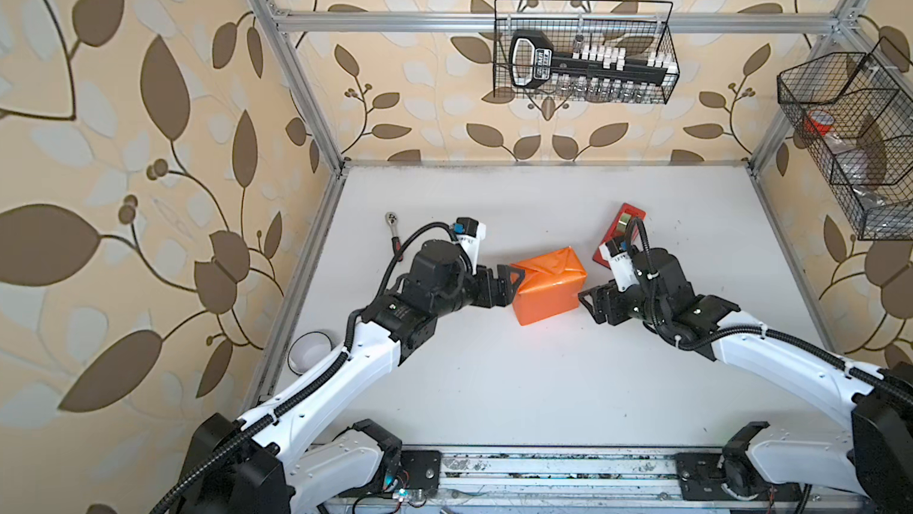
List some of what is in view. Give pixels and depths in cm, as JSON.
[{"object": "black socket set holder", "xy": [532, 59], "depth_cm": 85.2}, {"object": "red cap plastic bottle", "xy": [855, 161], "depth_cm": 80.3}]
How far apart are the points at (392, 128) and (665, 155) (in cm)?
75.0
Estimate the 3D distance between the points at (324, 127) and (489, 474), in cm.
90.8
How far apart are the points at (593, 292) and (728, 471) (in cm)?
33.4
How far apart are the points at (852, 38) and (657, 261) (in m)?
0.657
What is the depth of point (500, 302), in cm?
71.4
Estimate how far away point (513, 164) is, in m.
1.265
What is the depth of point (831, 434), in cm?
53.4
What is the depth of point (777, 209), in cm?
118.4
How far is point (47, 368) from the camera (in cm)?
52.2
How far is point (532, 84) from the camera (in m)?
0.891
